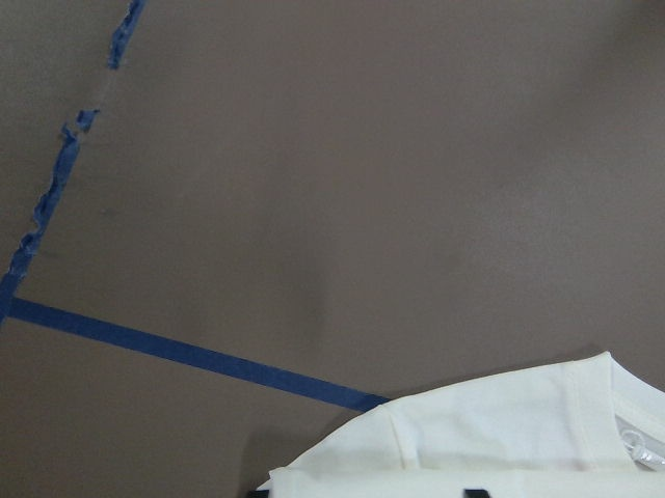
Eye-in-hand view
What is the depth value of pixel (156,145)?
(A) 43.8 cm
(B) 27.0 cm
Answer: B
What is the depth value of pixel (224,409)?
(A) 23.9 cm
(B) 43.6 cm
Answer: A
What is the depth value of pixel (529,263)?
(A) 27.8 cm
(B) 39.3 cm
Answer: A
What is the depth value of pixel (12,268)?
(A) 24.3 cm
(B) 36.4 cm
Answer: A
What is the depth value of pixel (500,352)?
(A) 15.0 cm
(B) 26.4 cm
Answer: B
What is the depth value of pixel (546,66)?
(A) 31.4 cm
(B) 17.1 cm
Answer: A
